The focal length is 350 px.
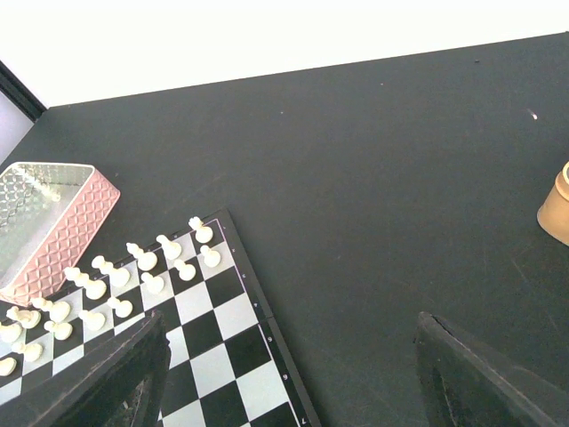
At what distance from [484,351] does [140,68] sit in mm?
668

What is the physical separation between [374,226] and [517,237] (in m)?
0.118

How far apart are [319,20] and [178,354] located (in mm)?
456

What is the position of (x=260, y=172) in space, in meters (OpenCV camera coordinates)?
(-0.024, -0.050, 0.416)

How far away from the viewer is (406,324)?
272 millimetres

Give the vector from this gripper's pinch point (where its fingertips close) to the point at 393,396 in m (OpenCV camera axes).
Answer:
(0.077, 0.096, 0.150)

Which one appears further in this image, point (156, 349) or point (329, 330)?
point (329, 330)

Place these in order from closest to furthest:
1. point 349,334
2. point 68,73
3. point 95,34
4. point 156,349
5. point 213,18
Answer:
point 156,349
point 349,334
point 213,18
point 95,34
point 68,73

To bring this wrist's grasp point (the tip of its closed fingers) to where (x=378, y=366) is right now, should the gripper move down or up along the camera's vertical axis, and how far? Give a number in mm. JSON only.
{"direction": "down", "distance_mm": 81}

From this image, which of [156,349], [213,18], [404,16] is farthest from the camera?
[213,18]

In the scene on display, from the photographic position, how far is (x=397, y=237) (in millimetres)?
319

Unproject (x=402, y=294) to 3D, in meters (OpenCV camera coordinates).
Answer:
(0.100, 0.066, 0.287)

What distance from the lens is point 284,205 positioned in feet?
1.232

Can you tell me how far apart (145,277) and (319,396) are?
183mm

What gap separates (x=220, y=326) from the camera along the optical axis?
0.295 metres

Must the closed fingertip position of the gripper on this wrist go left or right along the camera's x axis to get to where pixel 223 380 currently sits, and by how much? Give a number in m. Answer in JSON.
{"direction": "left", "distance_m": 0.047}

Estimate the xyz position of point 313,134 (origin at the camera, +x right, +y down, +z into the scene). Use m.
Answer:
(0.040, -0.098, 0.430)

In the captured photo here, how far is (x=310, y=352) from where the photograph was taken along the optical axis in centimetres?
27.9

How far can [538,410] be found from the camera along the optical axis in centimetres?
5.1

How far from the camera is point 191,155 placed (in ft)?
1.543

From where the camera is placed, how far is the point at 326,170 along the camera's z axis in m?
0.390

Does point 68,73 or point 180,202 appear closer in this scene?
point 180,202

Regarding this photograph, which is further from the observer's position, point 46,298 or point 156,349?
point 46,298

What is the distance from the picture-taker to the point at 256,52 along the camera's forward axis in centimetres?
53.9

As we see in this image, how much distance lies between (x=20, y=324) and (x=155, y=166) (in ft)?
0.778

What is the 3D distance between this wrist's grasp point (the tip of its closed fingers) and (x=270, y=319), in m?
0.200

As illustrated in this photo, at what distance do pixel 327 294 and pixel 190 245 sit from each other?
0.148 m
